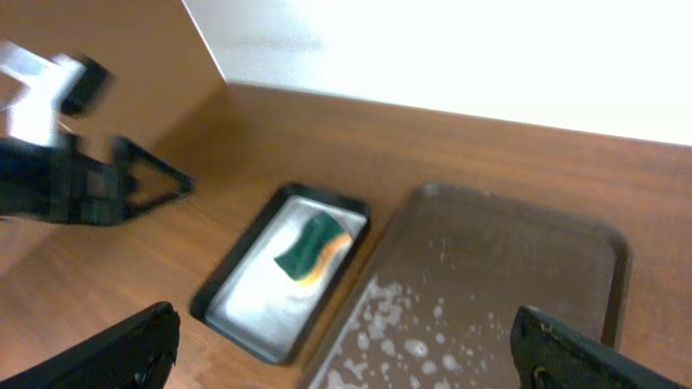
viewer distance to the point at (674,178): 494 mm
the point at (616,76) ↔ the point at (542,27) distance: 132 mm
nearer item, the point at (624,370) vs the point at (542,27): the point at (624,370)
